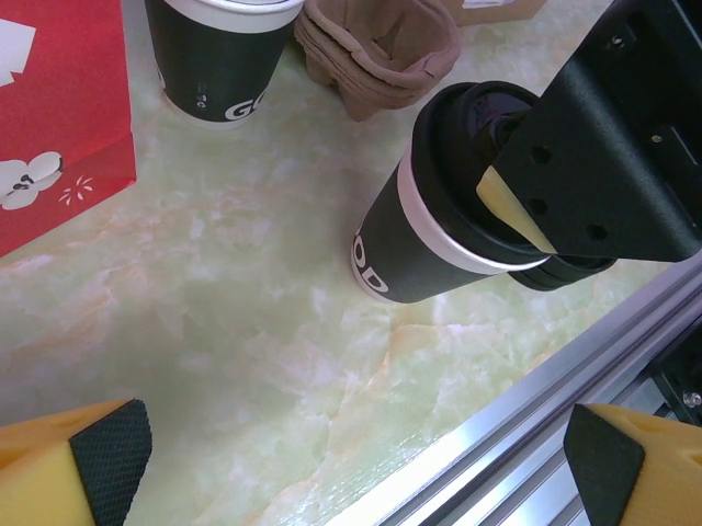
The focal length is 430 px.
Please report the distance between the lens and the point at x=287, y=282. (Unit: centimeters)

26.7 cm.

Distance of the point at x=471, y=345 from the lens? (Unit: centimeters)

29.9 cm.

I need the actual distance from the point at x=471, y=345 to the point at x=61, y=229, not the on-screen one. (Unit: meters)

0.260 m.

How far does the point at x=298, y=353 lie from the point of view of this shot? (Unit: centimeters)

25.4 cm.

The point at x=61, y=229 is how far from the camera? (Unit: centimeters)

23.1 cm.

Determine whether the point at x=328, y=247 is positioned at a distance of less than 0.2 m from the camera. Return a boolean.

False

